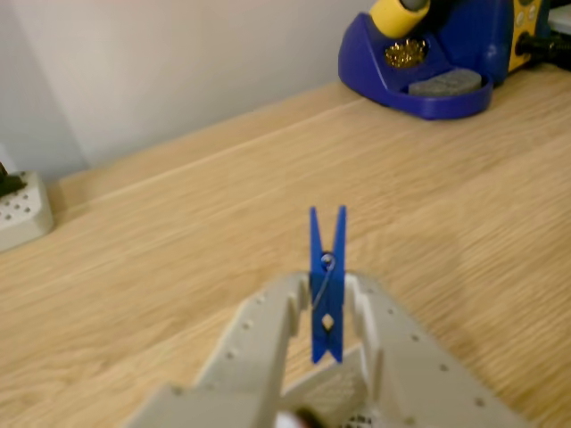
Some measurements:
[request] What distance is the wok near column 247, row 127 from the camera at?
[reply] No wok in this image.
[request] Find a white perforated block and give the pixel.
[reply] column 22, row 209
[request] Estimate the distance from the camera to the spot at column 219, row 264.
[reply] Around 24.3 cm.
[request] What's the z-distance of the spot at column 170, row 42 from the camera?
[reply] Around 37.8 cm.
